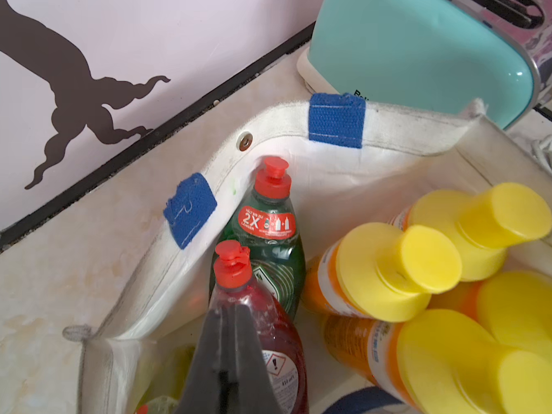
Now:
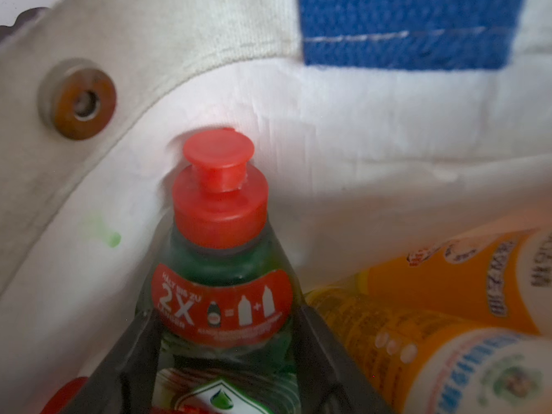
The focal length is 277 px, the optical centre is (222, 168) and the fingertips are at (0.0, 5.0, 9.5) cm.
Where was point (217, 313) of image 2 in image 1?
[268, 223]
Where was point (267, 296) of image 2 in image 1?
[286, 221]
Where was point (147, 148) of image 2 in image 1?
[251, 159]
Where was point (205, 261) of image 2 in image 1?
[266, 203]
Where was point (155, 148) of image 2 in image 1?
[252, 159]
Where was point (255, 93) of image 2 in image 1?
[290, 146]
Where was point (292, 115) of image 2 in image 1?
[303, 155]
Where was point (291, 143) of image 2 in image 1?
[302, 164]
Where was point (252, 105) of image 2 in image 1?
[289, 150]
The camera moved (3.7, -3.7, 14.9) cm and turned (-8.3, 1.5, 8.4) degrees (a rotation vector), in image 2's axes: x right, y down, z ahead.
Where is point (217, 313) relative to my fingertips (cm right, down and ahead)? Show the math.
Match in image 1: (268, 223)
Lens distortion: small
With the camera's turn undone = (268, 223) rotated by (8.3, -1.5, -8.4) degrees = (264, 176)
Parallax in y = 176 - 313 = -137 px
Pixels from centre = 176 - 168 = 8 px
Depth = (focal length × move down - pixels from centre × move ahead) / parallax = (277 × (-3.7) - 8 × 14.9) / (-137) = (-1024.9 - 119.2) / (-137) = -1144.1 / (-137) = 8.4 cm
Right of the camera ≈ -0.1 cm
Down from the camera ≈ 4.1 cm
From the fingertips = (right, down, depth) - fingertips = (-0.1, 4.1, 8.4) - (0.0, 5.0, 9.5) = (-0.1, -0.9, -1.1) cm
Between the fingers? maybe
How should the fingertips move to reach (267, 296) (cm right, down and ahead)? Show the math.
Match in image 1: (286, 221)
Lens distortion: small
With the camera's turn undone = (286, 221) rotated by (8.3, -1.5, -8.4) degrees = (282, 171)
Parallax in y = 171 - 296 = -125 px
Pixels from centre = 171 - 168 = 3 px
Depth = (focal length × move down - pixels from centre × move ahead) / parallax = (277 × (-3.7) - 3 × 14.9) / (-125) = (-1024.9 - 44.7) / (-125) = -1069.6 / (-125) = 8.6 cm
Right of the camera ≈ 1.4 cm
Down from the camera ≈ 3.8 cm
From the fingertips = (right, down, depth) - fingertips = (1.4, 3.8, 8.6) - (0.0, 5.0, 9.5) = (1.4, -1.2, -0.9) cm
Between the fingers? maybe
